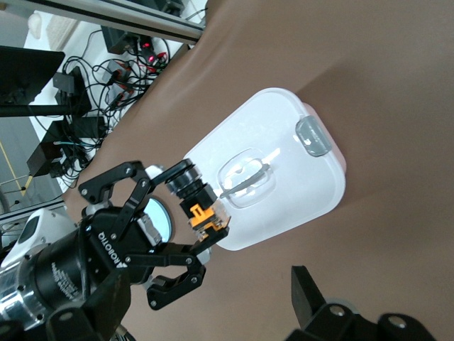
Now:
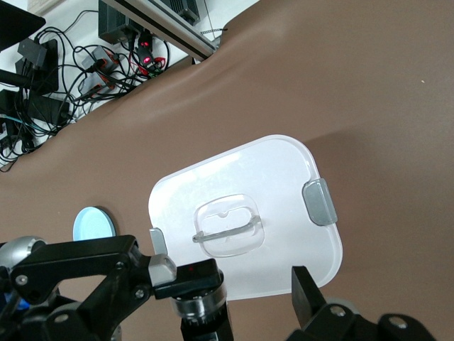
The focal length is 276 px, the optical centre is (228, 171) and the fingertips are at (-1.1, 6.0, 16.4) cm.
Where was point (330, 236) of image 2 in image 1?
[328, 163]
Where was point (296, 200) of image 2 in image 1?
[293, 141]
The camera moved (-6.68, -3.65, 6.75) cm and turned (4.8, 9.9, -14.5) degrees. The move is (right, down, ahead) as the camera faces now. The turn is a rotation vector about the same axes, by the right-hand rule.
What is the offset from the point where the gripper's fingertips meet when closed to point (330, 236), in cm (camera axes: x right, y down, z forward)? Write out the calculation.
Match in image 1: (328, 163)
Lens distortion: small
With the camera's turn undone = (328, 163) rotated by (-4.8, -9.9, 14.5) degrees = (274, 204)
Disparity in x = 274 - 330 = -56 px
Pixels from centre = 274 - 228 = 46 px
Depth = (focal length * move right - pixels from centre * move ahead) / disparity = (276 * (-6.68) - 46 * 6.75) / (-56) = (-1843.68 - 310.5) / (-56) = -2154.18 / (-56) = 38.5 cm
Right of the camera = (x - centre x) * depth / focal length = (330 - 228) * 38.5 / 276 = 14.2 cm
Down from the camera = (y - centre y) * depth / focal length = (236 - 171) * 38.5 / 276 = 9.1 cm
From the fingertips = (right, down, depth) - fingertips = (14.2, 9.1, 38.5) - (-1.1, 6.0, 16.4) = (15.3, 3.1, 22.1) cm
Between the fingers? no
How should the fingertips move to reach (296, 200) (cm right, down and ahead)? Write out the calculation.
Match in image 1: (293, 141)
Lens distortion: small
With the camera's turn undone = (293, 141) rotated by (-4.8, -9.9, 14.5) degrees = (247, 175)
Disparity in x = 247 - 296 = -49 px
Pixels from centre = 247 - 228 = 19 px
Depth = (focal length * move right - pixels from centre * move ahead) / disparity = (276 * (-6.68) - 19 * 6.75) / (-49) = (-1843.68 - 128.25) / (-49) = -1971.93 / (-49) = 40.2 cm
Right of the camera = (x - centre x) * depth / focal length = (296 - 228) * 40.2 / 276 = 9.9 cm
Down from the camera = (y - centre y) * depth / focal length = (200 - 171) * 40.2 / 276 = 4.2 cm
From the fingertips = (right, down, depth) - fingertips = (9.9, 4.2, 40.2) - (-1.1, 6.0, 16.4) = (11.0, -1.8, 23.8) cm
Between the fingers? no
